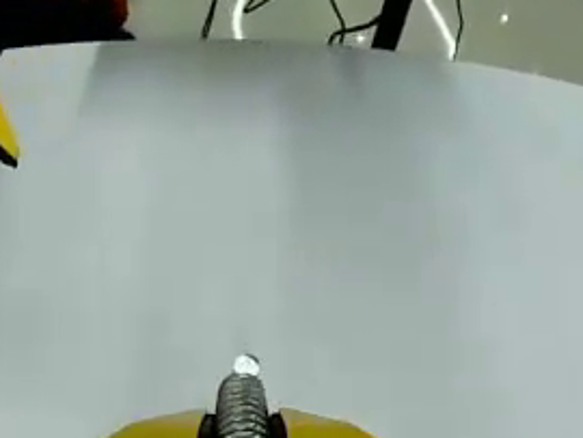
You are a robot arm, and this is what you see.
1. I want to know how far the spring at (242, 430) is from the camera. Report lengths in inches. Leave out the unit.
4.4
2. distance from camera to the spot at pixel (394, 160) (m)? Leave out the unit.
0.352
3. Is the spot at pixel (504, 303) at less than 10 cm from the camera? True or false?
False.
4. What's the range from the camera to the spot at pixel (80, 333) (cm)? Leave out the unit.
24.4
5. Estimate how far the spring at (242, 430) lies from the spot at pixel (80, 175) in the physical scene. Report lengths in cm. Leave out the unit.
25.4
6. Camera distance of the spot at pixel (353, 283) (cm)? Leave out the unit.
28.9
